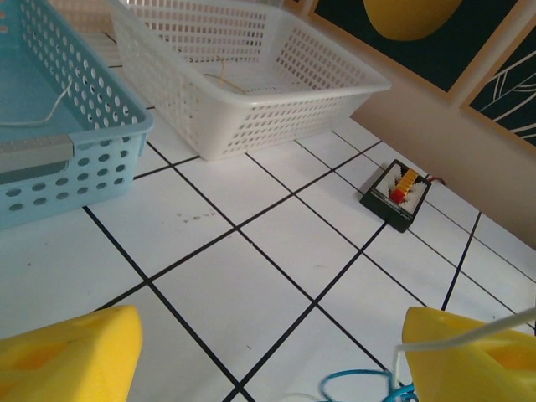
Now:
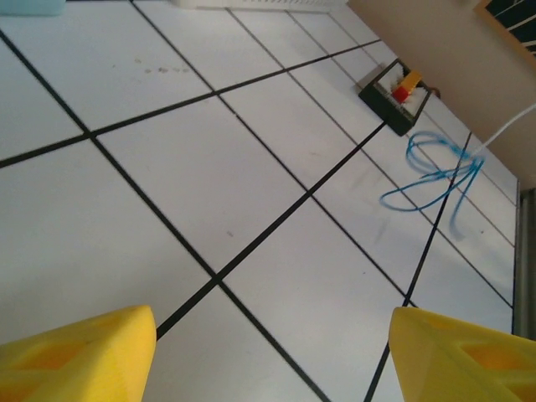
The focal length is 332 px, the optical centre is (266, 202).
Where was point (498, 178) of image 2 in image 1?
[514, 256]
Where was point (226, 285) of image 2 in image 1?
[247, 392]
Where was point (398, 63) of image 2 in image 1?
[396, 164]
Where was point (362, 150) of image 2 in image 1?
[363, 253]
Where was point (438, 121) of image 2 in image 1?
[442, 209]
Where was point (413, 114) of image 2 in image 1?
[411, 211]
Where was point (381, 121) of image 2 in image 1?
[382, 222]
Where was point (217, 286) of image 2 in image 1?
[239, 393]
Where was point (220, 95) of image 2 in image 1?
[240, 229]
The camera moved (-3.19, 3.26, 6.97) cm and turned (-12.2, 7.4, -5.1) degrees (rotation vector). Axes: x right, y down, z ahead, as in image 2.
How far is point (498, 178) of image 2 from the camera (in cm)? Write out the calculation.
Same point in image 1: (514, 256)
Lens distortion: small
Corrected for the turn = (514, 256) rotated by (12.2, -7.4, 5.1) degrees = (447, 201)
Shift in x = 447 - 498 = -51 px
Pixels from centre = 447 - 266 = 181 px
Depth = (focal length * move right - pixels from centre * move ahead) / shift = (332 * (-3.19) - 181 * 6.97) / (-51) = (-1059.08 - 1261.57) / (-51) = -2320.65 / (-51) = 45.5 cm
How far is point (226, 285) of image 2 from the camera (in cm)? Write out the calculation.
Same point in image 1: (247, 392)
Lens distortion: small
Corrected for the turn = (247, 392) rotated by (12.2, -7.4, 5.1) degrees = (194, 306)
Shift in x = 194 - 226 = -32 px
Pixels from centre = 194 - 266 = -72 px
Depth = (focal length * move right - pixels from centre * move ahead) / shift = (332 * (-3.19) - (-72) * 6.97) / (-32) = (-1059.08 - (-501.84)) / (-32) = -557.24 / (-32) = 17.4 cm
